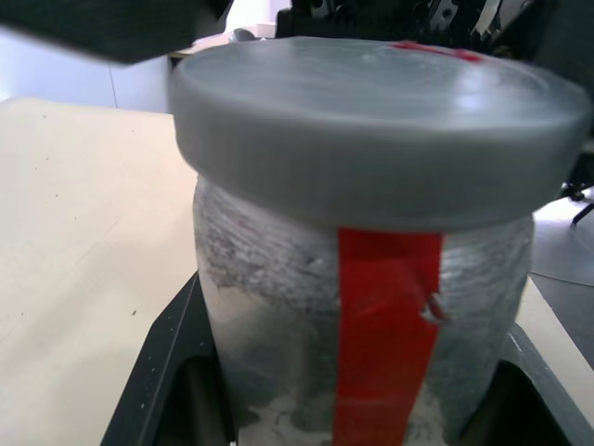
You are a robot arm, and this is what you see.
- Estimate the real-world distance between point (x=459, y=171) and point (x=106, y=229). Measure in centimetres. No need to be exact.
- 37 centimeters.
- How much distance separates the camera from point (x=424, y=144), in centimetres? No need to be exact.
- 5 centimeters.
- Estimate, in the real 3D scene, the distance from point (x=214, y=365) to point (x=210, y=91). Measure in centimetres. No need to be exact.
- 4 centimeters.
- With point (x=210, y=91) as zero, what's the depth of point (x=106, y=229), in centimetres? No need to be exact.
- 30 centimeters.
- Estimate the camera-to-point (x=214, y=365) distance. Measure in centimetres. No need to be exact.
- 6 centimeters.
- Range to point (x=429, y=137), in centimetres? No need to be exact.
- 5 centimeters.
